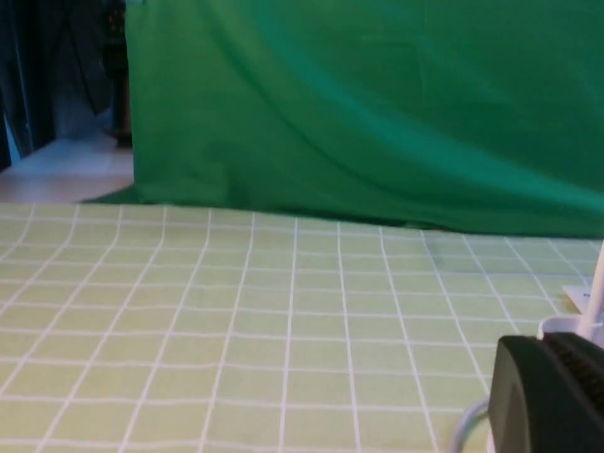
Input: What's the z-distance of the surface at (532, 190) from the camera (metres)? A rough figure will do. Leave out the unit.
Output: 0.63
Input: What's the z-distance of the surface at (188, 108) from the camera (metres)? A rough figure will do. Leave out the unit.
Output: 0.65
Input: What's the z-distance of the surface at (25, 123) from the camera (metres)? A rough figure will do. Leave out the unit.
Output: 1.17
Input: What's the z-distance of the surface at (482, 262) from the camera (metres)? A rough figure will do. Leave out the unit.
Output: 0.59
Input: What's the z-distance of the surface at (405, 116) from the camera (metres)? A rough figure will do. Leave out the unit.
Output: 0.62
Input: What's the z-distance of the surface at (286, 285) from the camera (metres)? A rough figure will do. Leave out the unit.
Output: 0.53
